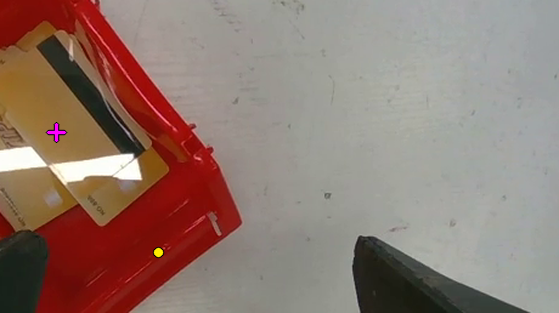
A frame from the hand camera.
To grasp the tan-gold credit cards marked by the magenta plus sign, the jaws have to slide left.
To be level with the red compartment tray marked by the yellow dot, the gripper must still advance 73 millimeters.
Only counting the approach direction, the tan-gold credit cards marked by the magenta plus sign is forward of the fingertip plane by 133 millimeters.
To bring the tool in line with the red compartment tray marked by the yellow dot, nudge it left.
